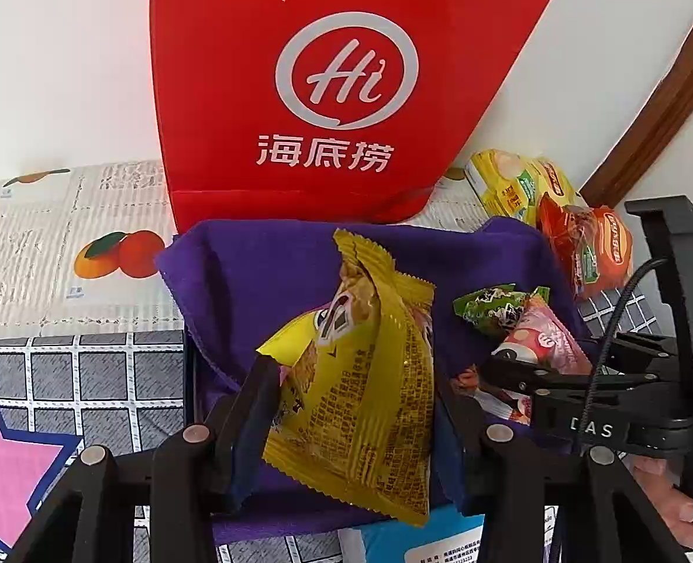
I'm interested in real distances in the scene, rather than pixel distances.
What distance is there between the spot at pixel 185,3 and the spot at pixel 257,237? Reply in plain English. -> It comes to 16.9 cm.
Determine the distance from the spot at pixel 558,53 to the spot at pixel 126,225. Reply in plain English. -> Approximately 50.3 cm.
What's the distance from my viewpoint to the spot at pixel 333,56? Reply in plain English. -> 16.8 cm, roughly.
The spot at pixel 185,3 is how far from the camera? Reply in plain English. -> About 12.0 cm from the camera.
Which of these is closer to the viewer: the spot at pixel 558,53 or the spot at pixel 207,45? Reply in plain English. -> The spot at pixel 207,45 is closer.
